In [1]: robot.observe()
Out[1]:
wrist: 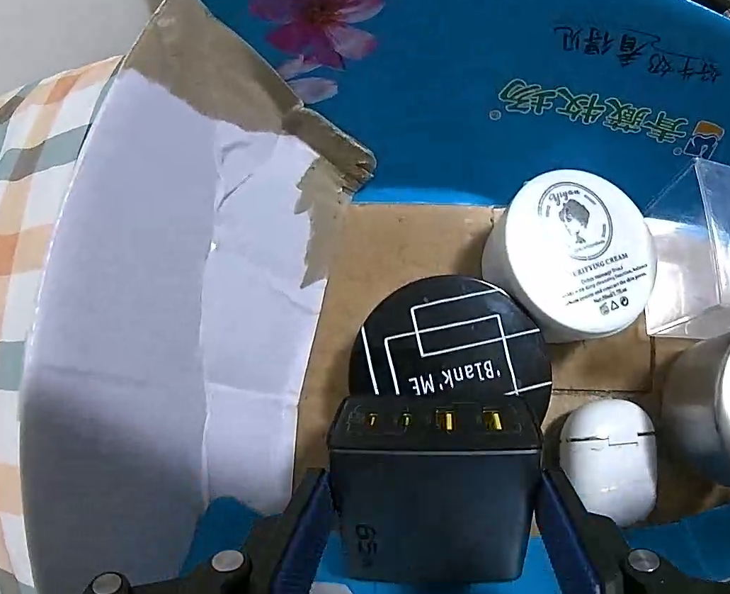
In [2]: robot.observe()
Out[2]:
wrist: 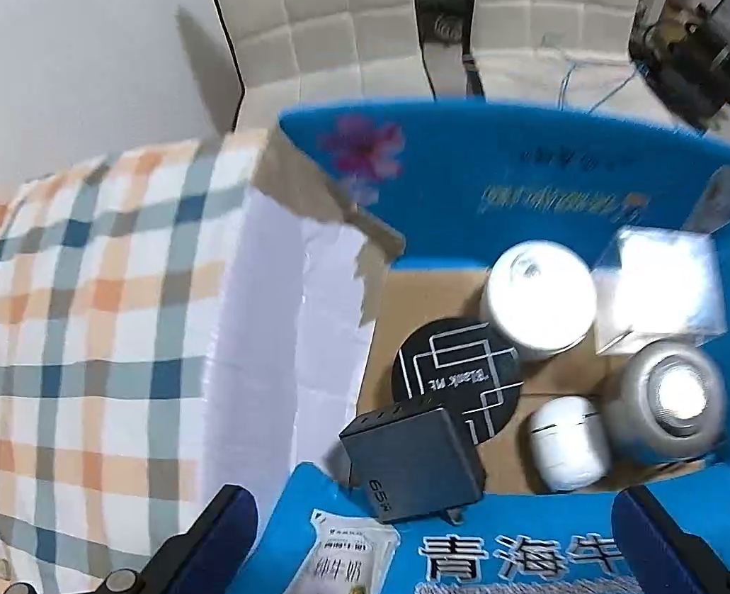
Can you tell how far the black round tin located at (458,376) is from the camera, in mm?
233 mm
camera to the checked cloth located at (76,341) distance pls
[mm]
324 mm
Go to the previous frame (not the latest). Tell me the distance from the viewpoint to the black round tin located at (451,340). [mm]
148 mm
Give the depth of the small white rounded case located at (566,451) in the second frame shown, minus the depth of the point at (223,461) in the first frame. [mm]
59 mm
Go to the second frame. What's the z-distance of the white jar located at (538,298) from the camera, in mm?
237 mm
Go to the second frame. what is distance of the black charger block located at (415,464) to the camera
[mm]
198 mm
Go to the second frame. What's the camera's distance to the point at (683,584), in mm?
52 mm
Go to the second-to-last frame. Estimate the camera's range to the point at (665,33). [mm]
112 mm
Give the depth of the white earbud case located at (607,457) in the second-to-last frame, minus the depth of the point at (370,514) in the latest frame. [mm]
-80 mm
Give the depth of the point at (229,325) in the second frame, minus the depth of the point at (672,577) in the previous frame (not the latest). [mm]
140 mm
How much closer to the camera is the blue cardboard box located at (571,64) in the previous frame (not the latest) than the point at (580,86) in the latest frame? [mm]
638 mm
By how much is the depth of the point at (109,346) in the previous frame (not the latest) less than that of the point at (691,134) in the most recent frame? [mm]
80 mm
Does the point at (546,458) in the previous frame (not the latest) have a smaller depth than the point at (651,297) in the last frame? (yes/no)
yes
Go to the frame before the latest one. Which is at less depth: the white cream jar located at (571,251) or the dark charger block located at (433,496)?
the dark charger block
